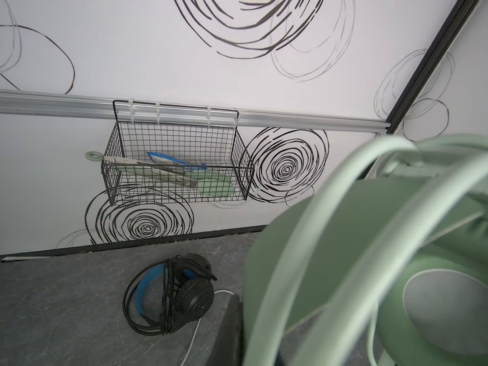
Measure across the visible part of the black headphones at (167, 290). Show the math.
True size ≈ 17.8 cm
Opposite edges: (154, 263), (184, 324)
Size in pixels = √((184 - 154)² + (324 - 263)²) = 68 px
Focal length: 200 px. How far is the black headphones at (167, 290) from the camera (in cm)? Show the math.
Distance from the camera = focal length × true size / size in pixels = 200 × 17.8 / 68 = 52.4 cm
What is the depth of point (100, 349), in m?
0.456
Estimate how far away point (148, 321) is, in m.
0.479
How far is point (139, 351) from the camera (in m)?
0.467
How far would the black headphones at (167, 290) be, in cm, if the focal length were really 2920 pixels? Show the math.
Distance from the camera = focal length × true size / size in pixels = 2920 × 17.8 / 68 = 764.4 cm
